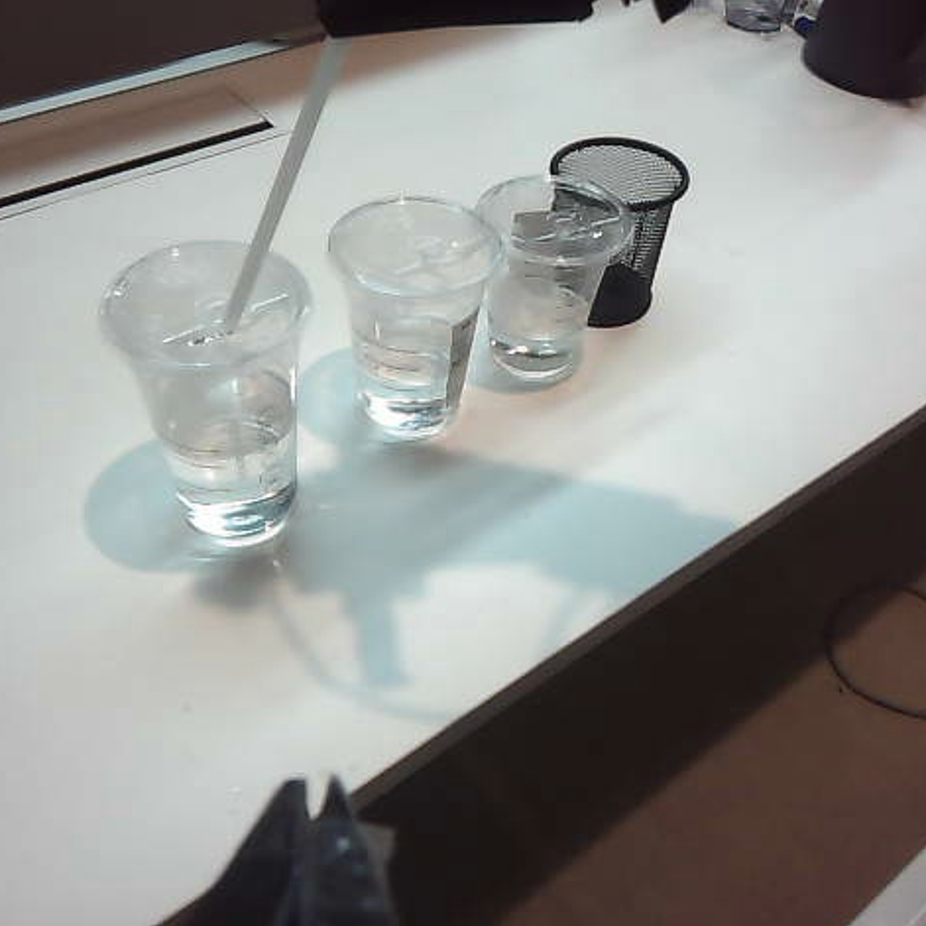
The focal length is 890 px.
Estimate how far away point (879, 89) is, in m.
0.905
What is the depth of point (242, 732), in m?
0.424
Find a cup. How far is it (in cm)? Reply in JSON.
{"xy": [219, 392], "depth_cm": 40.4}
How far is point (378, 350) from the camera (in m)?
0.510
